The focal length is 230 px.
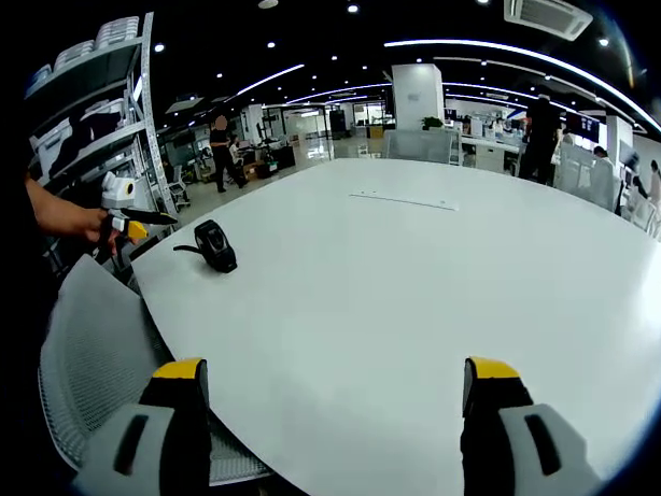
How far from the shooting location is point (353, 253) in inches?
15.21

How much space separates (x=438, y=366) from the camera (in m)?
0.189

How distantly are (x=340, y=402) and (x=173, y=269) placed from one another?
0.450 meters

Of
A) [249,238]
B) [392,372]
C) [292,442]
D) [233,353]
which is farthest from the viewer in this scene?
[249,238]

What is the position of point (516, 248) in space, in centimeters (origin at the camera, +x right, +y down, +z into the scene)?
(35.8, -0.4, 33.3)

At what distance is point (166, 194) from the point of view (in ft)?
2.996

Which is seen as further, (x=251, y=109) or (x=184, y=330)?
(x=251, y=109)

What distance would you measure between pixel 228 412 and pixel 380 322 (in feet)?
0.652

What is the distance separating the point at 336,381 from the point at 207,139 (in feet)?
23.669

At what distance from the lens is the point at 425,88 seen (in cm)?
394.8

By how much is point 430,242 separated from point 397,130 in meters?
1.167

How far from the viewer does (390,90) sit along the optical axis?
491.5 centimetres

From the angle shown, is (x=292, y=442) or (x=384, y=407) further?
(x=384, y=407)

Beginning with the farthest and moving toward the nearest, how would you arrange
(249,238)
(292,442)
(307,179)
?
(307,179) → (249,238) → (292,442)

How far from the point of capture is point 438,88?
386.8 centimetres

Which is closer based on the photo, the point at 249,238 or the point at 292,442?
the point at 292,442

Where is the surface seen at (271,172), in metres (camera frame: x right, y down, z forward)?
(-1.333, -1.712, 4.859)

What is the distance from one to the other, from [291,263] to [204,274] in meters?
0.177

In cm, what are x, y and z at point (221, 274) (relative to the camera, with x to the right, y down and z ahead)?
(-19.9, 4.8, 38.0)

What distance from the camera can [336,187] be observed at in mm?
739

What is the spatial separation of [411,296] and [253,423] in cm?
24.1

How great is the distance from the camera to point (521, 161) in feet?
6.693

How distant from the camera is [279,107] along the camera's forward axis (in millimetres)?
5499
